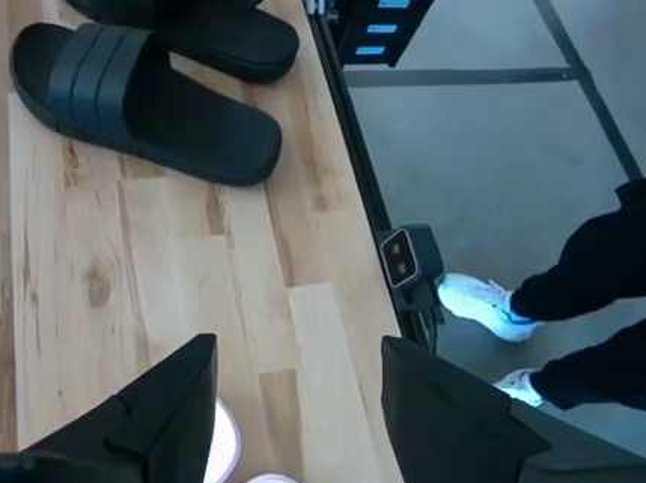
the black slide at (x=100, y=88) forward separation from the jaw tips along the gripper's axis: 33.1 cm.
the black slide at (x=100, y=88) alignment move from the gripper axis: Left by 14.5 cm, up by 6.4 cm.
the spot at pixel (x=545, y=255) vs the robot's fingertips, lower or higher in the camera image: Higher.
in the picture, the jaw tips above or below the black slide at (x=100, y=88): Below.
